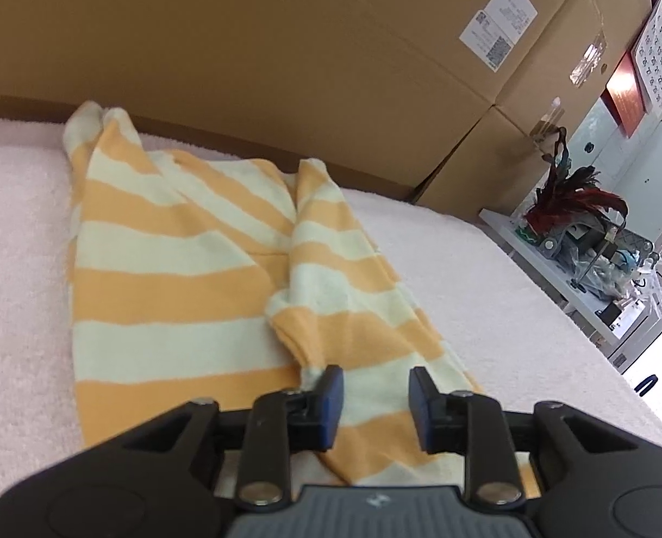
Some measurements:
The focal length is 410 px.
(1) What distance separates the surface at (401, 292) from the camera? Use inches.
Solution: Roughly 9.7 inches.
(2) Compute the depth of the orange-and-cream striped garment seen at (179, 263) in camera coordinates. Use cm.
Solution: Roughly 17.3 centimetres.
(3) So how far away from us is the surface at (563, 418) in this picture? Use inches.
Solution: The surface at (563, 418) sits about 3.2 inches away.
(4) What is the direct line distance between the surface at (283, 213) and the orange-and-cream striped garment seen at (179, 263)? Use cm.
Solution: Close to 10.3 centimetres.
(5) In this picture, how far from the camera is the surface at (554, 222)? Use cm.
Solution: 57.0 centimetres or so.
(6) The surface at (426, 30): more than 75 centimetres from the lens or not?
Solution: no
